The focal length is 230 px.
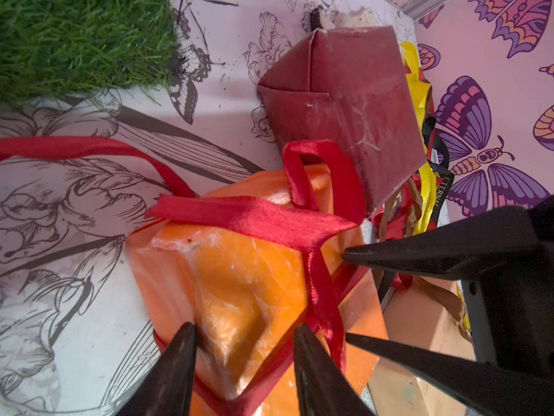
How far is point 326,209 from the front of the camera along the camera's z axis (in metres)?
0.142

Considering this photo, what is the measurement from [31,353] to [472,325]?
0.802ft

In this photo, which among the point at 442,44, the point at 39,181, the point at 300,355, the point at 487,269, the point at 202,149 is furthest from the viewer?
the point at 442,44

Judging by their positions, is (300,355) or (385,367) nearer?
(300,355)

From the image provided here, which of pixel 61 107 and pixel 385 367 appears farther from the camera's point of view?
pixel 385 367

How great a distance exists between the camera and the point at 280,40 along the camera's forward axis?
0.823 feet

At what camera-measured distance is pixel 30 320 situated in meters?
0.103

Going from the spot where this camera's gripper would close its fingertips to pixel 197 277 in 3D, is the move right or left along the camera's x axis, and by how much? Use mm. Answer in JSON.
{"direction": "left", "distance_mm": 17}

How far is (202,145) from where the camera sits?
0.177 meters

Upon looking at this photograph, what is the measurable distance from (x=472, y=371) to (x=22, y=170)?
0.227 meters

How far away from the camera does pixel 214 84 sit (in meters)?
0.189

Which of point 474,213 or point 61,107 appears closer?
point 61,107

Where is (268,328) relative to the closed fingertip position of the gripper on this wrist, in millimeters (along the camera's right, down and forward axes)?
(8, 0, 8)

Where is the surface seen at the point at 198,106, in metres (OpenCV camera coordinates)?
(-0.063, -0.076, 0.178)

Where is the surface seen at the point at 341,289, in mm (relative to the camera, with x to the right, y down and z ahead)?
(38, 46, 148)

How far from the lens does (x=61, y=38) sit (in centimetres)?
11.1

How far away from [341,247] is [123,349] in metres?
0.146

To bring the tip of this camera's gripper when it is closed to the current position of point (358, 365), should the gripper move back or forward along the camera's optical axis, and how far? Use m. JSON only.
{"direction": "forward", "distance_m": 0.061}

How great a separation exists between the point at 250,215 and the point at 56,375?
131mm

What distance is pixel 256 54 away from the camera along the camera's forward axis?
225 millimetres

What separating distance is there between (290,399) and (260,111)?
205 millimetres

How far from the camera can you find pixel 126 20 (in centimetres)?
13.5

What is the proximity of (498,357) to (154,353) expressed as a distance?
0.192 m

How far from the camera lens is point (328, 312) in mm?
125

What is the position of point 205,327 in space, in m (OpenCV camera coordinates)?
(-0.027, 0.041, 0.084)

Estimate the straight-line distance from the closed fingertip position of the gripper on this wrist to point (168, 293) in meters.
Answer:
0.037

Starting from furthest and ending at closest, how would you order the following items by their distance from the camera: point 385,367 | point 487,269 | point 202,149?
point 385,367
point 202,149
point 487,269
